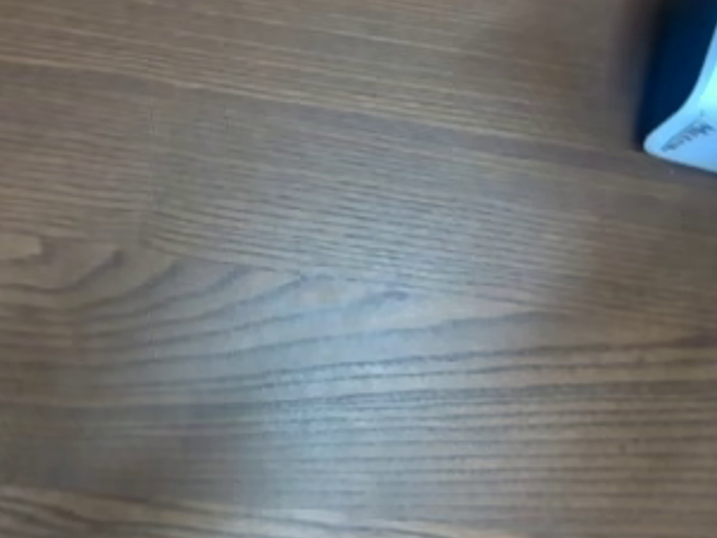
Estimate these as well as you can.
29 in: is the spot at x=391, y=415 farther than that from the camera? nope
what depth is the spot at x=460, y=365 at
Measure in inches. Reply in plain English. Measured from the camera, the spot at x=460, y=365 is 16.3 in away.
Say the depth of the spot at x=129, y=465. Measure in inches. Reply in plain English. Along the camera's viewing axis, the spot at x=129, y=465 is 14.6 in out.
Distance of the spot at x=227, y=405 from camera < 7 in? nope
From the camera, how far is the spot at x=479, y=484 (inches)? Reply in plain English. From the viewpoint of this photo, the spot at x=479, y=484 is 16.0 in away.
